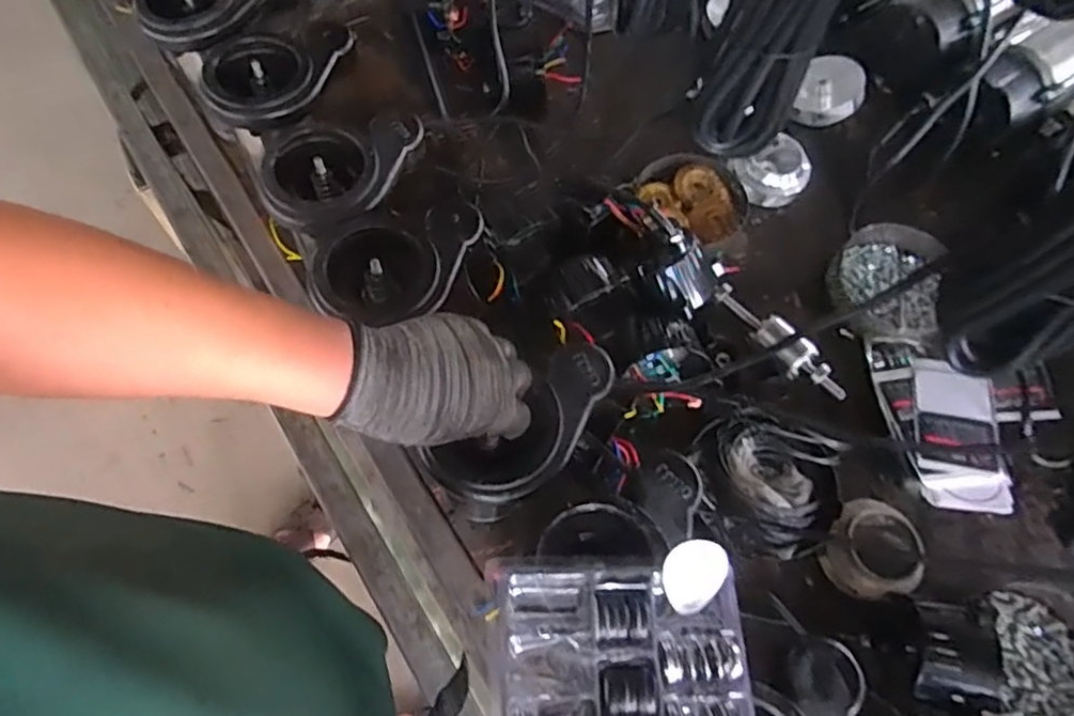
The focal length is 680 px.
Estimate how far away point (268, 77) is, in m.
0.705
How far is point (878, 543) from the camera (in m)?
0.627
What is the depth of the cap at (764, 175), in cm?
84.7
